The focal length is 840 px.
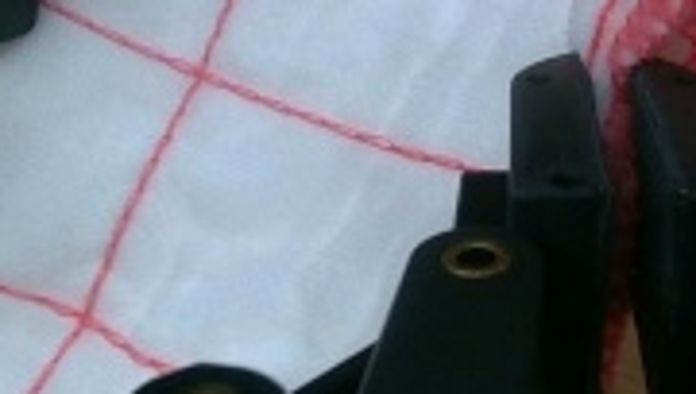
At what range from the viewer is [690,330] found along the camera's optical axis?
7.3 centimetres

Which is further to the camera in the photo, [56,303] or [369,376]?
[56,303]

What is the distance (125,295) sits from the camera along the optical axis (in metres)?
0.129

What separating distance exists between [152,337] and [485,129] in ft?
0.183

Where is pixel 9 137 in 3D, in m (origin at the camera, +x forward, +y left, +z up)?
(0.134, 0.048, 0.009)

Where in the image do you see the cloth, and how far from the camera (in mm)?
(288, 71), 127 mm

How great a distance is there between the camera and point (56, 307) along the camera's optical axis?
0.131 meters

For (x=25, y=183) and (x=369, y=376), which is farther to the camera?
(x=25, y=183)

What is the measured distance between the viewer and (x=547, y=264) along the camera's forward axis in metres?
0.073

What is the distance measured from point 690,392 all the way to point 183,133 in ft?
0.270

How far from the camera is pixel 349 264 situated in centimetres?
11.7

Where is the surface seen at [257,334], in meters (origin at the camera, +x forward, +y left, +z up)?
(0.123, 0.012, -0.018)

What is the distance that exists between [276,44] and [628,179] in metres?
0.061

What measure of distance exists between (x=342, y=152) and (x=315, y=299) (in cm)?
2.0

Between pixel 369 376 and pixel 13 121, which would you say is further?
pixel 13 121

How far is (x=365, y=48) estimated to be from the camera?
0.400 feet

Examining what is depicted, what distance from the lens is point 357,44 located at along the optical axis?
12.3 centimetres

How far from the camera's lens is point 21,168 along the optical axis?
13.3cm
